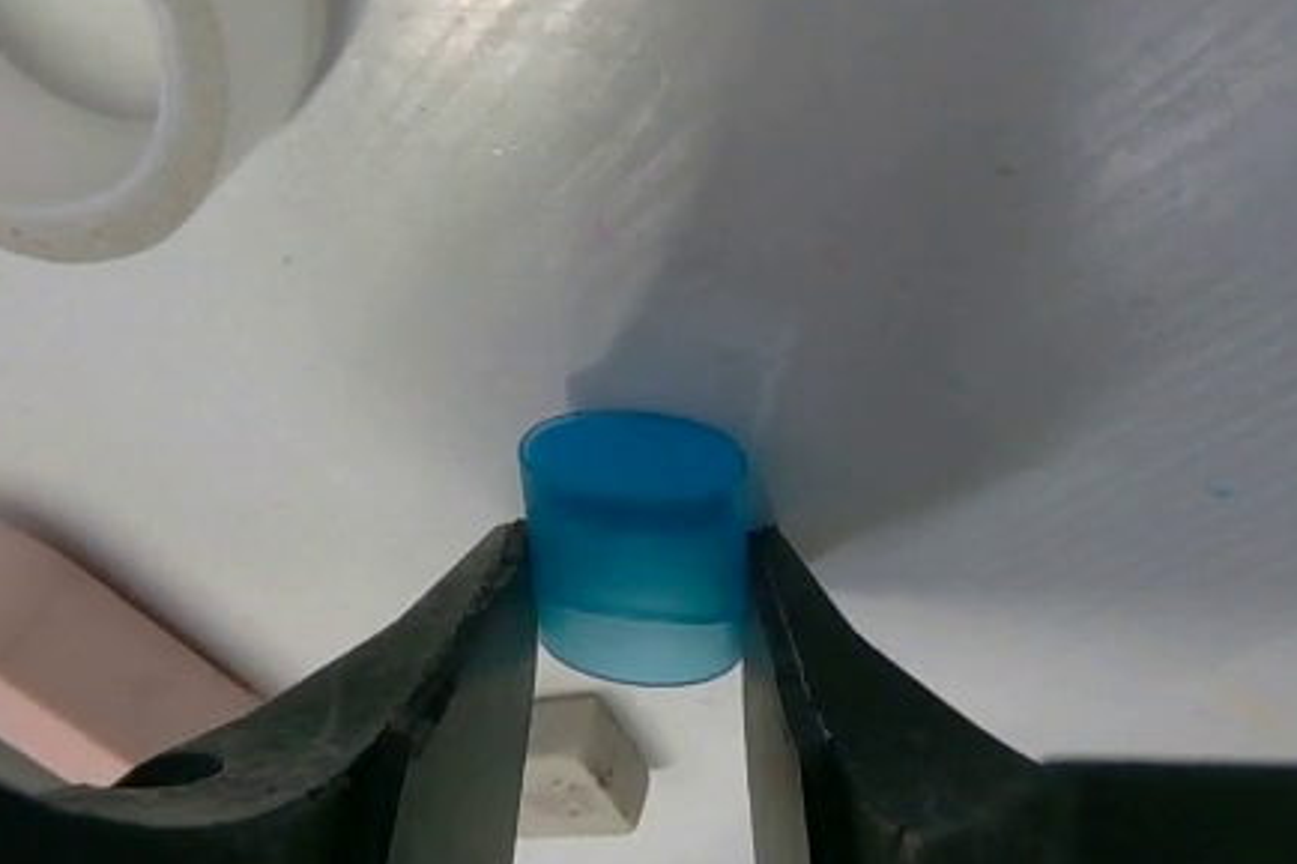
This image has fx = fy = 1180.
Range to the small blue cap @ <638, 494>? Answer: about 133 millimeters
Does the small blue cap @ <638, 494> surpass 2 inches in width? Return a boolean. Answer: false
